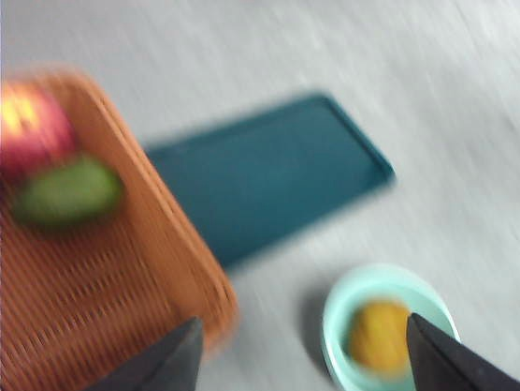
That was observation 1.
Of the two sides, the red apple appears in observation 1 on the left.
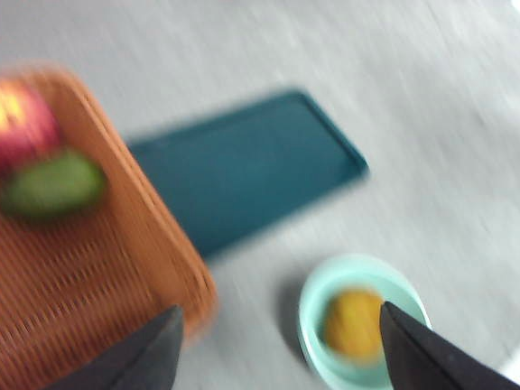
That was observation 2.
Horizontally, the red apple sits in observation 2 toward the left.
